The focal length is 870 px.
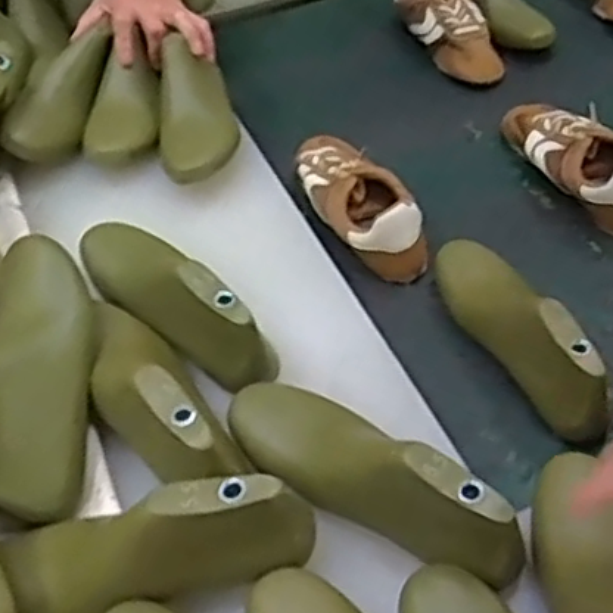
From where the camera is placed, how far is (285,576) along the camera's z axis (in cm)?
52.7

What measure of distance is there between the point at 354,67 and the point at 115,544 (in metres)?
0.702

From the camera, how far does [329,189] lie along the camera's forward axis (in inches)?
32.64

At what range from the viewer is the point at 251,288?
783mm

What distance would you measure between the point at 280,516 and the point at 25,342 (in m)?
0.224

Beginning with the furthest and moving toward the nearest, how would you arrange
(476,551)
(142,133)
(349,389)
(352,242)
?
(142,133), (352,242), (349,389), (476,551)

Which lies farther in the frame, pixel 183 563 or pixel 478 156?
pixel 478 156

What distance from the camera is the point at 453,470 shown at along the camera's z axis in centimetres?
51.2

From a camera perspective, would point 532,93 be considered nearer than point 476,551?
No

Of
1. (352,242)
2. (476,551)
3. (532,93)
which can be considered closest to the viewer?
(476,551)

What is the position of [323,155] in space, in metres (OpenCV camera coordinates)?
(0.018, -0.151, 0.877)

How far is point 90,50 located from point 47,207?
17.0 cm

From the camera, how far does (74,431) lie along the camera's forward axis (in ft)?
2.027

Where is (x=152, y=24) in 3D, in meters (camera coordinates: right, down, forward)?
(-0.156, -0.289, 0.919)

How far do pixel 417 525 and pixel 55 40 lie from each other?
29.11 inches

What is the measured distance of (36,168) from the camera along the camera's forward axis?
87.7cm

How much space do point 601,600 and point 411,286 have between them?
38.5cm

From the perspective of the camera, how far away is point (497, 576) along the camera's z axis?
1.708 ft

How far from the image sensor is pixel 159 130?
89.5 centimetres

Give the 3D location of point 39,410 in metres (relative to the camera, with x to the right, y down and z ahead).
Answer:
(-0.177, 0.069, 0.599)

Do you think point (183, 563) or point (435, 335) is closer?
point (183, 563)

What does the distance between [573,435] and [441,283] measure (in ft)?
0.640

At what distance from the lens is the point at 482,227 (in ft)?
2.821
